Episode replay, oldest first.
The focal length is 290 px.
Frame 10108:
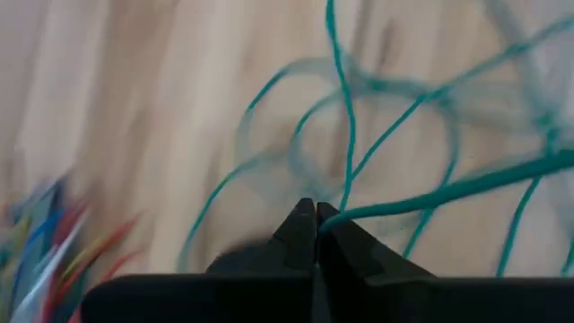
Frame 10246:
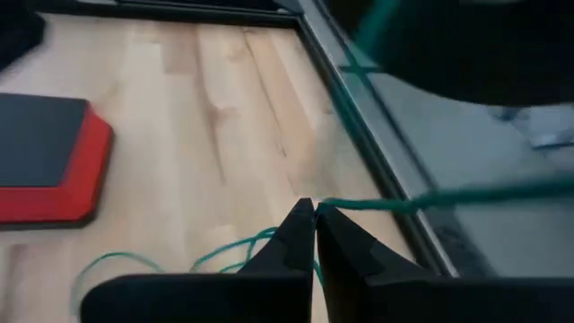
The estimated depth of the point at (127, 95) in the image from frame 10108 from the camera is 19.4 centimeters.
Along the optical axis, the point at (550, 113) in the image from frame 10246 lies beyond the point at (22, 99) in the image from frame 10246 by 195.9 centimeters.
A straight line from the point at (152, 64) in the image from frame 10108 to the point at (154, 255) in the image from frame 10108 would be 12.5 centimeters long.
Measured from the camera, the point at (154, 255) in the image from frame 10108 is 18.1 centimeters away.
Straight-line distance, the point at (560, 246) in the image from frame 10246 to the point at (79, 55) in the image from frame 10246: 200.5 centimeters.
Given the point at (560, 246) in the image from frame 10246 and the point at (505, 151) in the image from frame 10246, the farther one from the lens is the point at (505, 151) in the image from frame 10246.
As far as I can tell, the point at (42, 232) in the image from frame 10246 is 23.7 centimeters from the camera.
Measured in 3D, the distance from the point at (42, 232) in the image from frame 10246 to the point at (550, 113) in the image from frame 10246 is 298.9 centimeters.
